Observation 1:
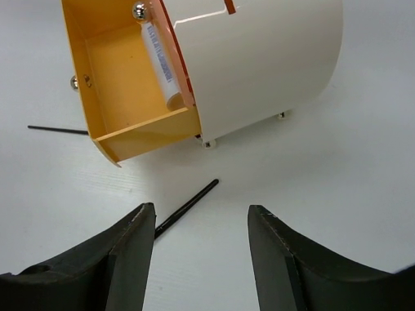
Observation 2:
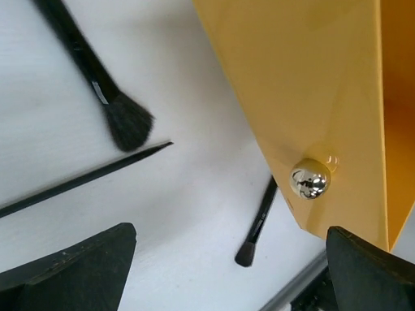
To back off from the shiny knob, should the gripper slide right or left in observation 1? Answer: Right.
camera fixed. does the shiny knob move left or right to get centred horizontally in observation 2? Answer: Left.
